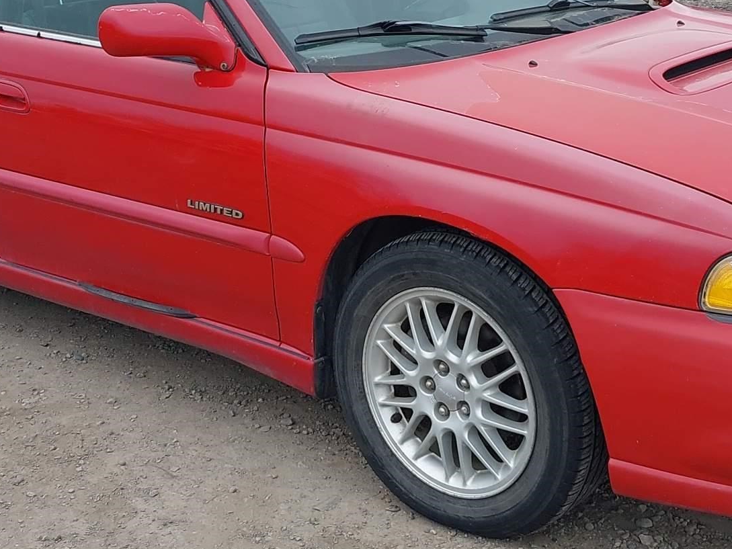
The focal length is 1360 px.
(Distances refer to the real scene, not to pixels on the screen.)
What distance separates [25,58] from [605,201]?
1.91 metres

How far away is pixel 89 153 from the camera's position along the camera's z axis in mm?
3796

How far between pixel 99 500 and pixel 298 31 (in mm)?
1310

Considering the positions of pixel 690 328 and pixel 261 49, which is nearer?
pixel 690 328

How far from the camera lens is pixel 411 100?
126 inches

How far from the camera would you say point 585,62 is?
3413mm

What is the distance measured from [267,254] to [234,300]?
0.21 m

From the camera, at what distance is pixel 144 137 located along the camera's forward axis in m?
3.64

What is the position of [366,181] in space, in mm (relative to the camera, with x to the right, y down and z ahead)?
(1, -219, 3193)

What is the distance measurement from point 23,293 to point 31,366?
426 millimetres

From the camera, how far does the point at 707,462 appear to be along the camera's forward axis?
9.36ft

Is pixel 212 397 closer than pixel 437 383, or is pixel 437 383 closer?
pixel 437 383

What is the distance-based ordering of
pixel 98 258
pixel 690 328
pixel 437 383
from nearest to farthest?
pixel 690 328 < pixel 437 383 < pixel 98 258

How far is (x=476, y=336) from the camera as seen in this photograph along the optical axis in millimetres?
3139

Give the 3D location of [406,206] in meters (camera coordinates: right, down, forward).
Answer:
(0.09, -0.16, 3.12)

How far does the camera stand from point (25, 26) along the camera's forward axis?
398cm

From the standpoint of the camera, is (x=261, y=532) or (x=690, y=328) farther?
(x=261, y=532)

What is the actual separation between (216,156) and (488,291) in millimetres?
886

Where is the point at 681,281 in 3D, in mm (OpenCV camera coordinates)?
(640, 14, 2755)

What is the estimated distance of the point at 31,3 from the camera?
399 cm

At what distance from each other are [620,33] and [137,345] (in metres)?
1.88

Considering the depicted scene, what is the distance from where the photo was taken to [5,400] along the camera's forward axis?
4.15 metres

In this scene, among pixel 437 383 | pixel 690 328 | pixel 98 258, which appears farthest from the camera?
pixel 98 258
